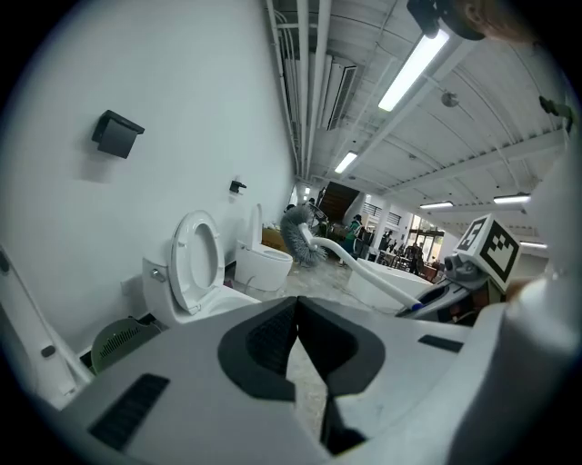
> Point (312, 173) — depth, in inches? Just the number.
177.9
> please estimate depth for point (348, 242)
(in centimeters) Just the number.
423.5
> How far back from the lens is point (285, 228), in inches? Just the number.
9.3
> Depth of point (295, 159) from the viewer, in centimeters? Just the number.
366.8
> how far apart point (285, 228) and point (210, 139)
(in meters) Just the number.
1.033
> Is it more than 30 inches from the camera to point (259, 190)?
Yes
